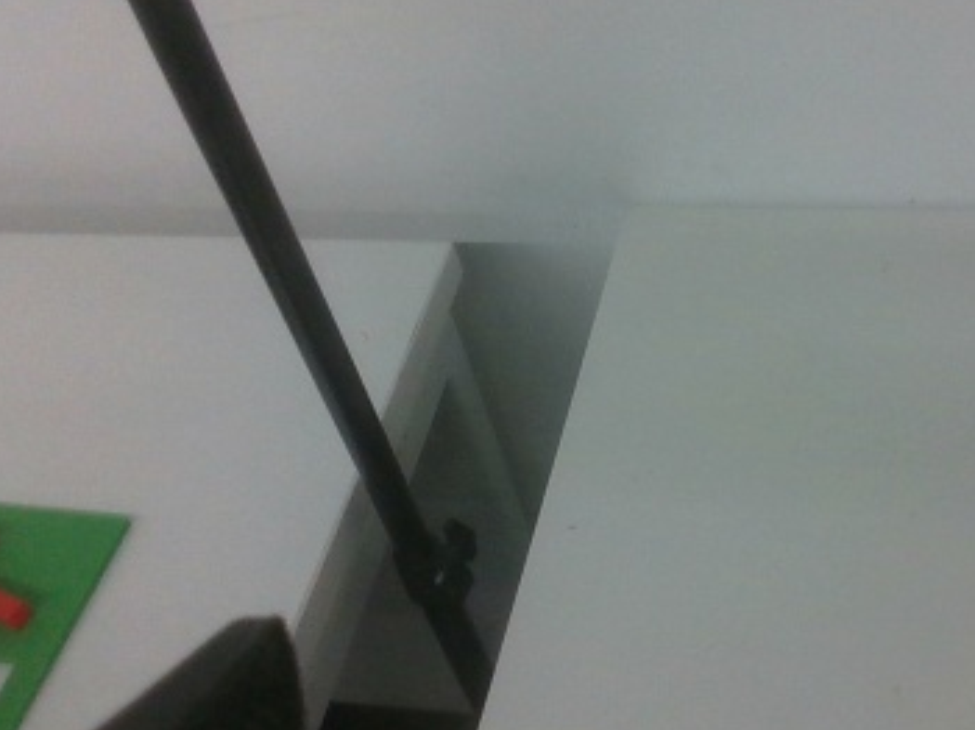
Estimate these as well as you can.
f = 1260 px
the thin black rod located at (x=277, y=266) distance from fingertips: 41.8 centimeters
